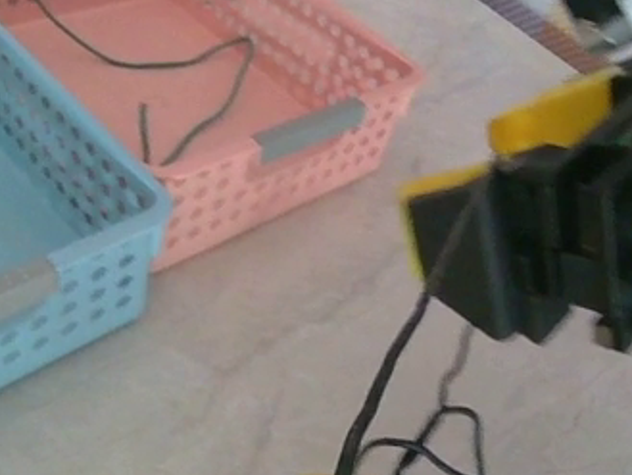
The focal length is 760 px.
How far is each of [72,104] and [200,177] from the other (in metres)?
0.07

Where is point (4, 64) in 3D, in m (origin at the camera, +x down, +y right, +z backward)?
(-0.096, -0.173, -0.419)

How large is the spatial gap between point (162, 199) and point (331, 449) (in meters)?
0.14

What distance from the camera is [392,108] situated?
1.568 feet

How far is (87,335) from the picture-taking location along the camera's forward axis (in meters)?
0.37

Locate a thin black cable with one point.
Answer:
(385, 364)

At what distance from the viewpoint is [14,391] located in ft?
1.16

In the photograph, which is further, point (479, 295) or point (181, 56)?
point (181, 56)

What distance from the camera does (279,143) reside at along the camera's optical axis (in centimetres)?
39.5

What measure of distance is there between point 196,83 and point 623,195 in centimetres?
40.7

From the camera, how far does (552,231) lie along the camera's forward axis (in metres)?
0.22

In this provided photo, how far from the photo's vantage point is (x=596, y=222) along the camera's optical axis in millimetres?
205

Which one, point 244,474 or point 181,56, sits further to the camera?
point 181,56

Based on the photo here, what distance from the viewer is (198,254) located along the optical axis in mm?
439

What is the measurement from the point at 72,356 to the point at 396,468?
0.551ft

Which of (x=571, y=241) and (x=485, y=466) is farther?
(x=485, y=466)

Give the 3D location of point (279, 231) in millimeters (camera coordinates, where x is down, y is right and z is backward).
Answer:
(-4, -22, -466)

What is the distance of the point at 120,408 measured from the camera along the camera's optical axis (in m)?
0.36
